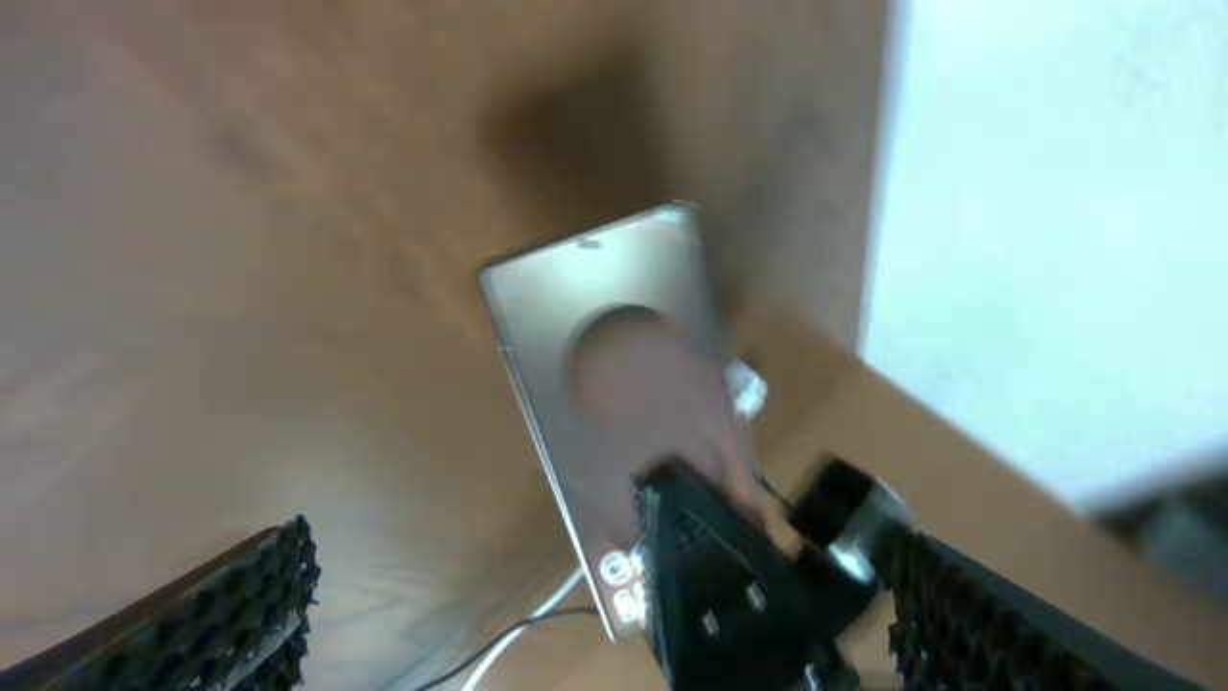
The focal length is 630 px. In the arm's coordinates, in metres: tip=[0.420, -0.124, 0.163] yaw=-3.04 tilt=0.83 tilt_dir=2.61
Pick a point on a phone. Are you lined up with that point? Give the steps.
Phone: pixel (599, 298)
Going straight down, the gripper lands at: (207, 90)
Error right in the image ≈ 0.069 m
Error up in the image ≈ -0.062 m
Image right, in the arm's axes = (cos(yaw), sin(yaw)) = (cos(-3.04), sin(-3.04)) = (-0.995, -0.101)
Image up, in the arm's axes = (-sin(yaw), cos(yaw)) = (0.101, -0.995)
Move = error right × image right + error up × image up = 0.069 × (-0.995, -0.101) + (-0.062) × (0.101, -0.995) = (-0.075, 0.055) m
Target = tip + move = (0.420, -0.124) + (-0.075, 0.055) = (0.345, -0.069) m
Length of the move = √((-0.075)² + 0.055²) = 0.093 m
Lined up (within 0.02 m)? 0.093 ≥ 0.02, so no
